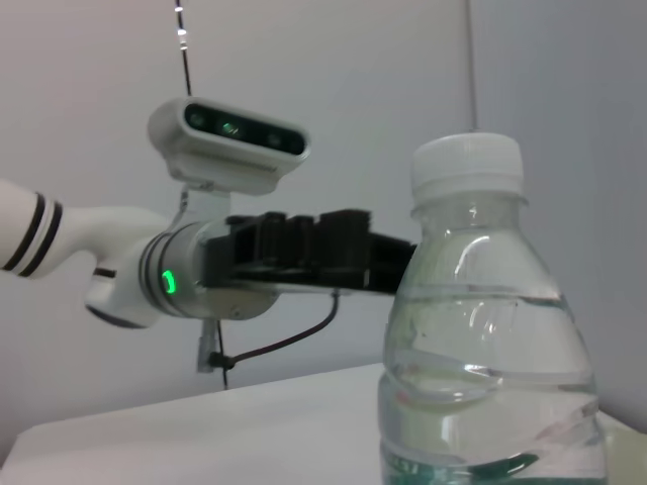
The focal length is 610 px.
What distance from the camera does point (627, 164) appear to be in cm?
58.3

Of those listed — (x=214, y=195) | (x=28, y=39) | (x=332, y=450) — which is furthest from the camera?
(x=28, y=39)

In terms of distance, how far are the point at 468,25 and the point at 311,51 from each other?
0.217 m

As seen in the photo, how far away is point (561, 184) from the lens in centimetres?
67.6

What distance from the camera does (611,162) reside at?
1.978ft

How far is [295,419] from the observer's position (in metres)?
0.661

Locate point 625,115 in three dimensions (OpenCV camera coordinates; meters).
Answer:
(0.276, -0.121, 0.580)

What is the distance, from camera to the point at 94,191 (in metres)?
0.723

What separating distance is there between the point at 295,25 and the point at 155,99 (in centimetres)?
19.6

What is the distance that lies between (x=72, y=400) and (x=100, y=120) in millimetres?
337

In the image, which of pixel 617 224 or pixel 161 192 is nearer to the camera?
pixel 617 224

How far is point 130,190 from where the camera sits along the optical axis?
73.2 centimetres

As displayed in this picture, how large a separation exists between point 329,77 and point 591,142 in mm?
324

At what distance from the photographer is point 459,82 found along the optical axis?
0.817 meters

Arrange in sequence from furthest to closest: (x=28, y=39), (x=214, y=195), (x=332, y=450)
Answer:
1. (x=28, y=39)
2. (x=332, y=450)
3. (x=214, y=195)

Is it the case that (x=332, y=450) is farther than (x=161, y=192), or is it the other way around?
(x=161, y=192)

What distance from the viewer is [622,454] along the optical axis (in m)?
0.465

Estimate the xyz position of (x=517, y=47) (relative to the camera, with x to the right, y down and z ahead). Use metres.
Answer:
(0.220, -0.232, 0.728)

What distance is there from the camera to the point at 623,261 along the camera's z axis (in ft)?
1.978

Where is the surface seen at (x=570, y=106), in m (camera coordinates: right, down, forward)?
(0.252, -0.145, 0.648)

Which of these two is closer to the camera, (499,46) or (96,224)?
(96,224)

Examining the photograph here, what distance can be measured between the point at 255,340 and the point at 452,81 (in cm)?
42.9

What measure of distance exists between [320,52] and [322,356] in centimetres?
39.6
